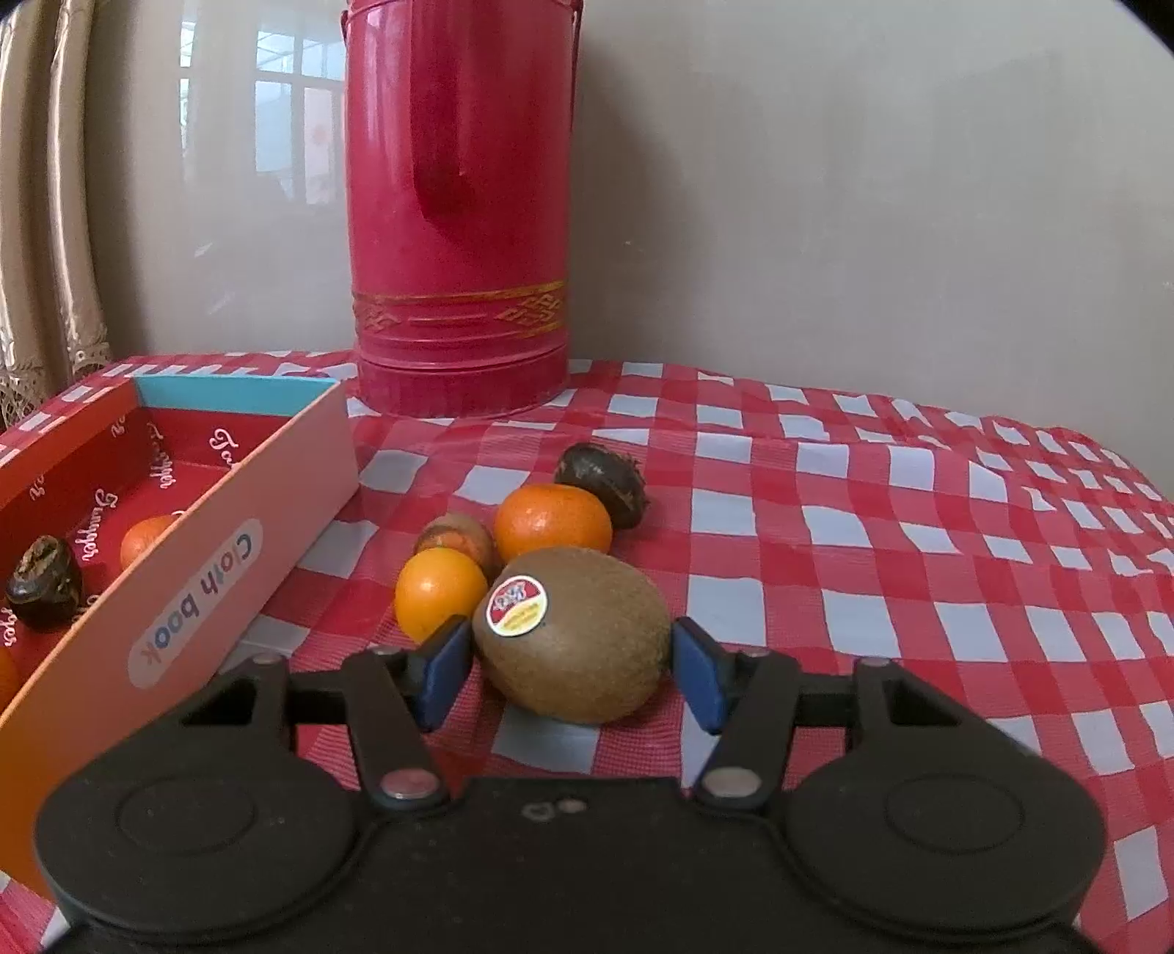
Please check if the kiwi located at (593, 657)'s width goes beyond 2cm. yes
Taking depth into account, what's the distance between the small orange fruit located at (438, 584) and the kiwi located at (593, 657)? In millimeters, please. Just about 65mm.
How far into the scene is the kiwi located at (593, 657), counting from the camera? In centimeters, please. Close to 11.9cm.
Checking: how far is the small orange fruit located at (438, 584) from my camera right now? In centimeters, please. About 16.4cm from the camera.
